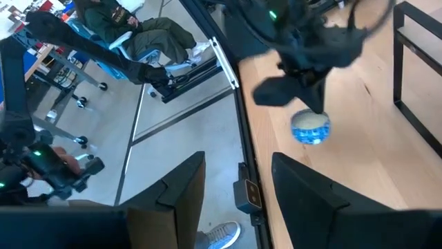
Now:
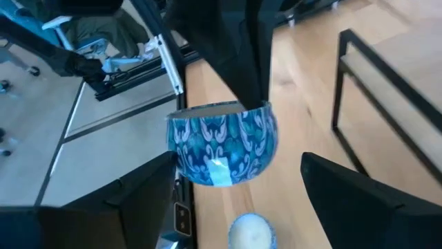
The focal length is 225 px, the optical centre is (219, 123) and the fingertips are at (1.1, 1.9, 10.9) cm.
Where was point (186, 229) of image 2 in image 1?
[257, 203]
